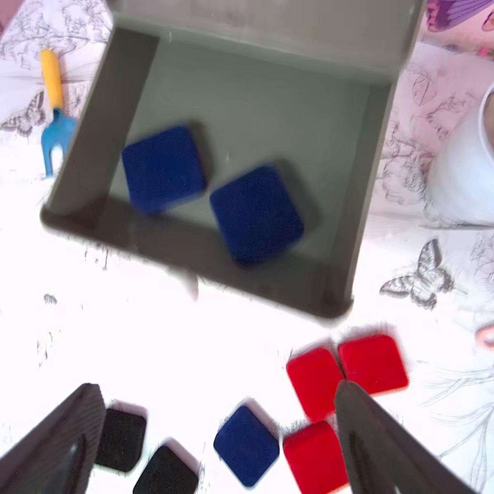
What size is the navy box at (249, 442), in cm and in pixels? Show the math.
Actual size ≈ 5.5 cm
Endpoints: (227, 464), (266, 427)
Size in pixels = √((266 − 227)² + (464 − 427)²) = 54 px
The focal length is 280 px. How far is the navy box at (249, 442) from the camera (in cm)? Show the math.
Distance = focal length × actual size / size in pixels = 280 × 5.5 / 54 = 28.5 cm
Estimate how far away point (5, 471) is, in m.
0.06
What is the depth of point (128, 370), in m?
0.35
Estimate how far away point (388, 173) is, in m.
0.35
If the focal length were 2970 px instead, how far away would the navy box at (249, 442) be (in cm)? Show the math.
Distance = focal length × actual size / size in pixels = 2970 × 5.5 / 54 = 302.5 cm
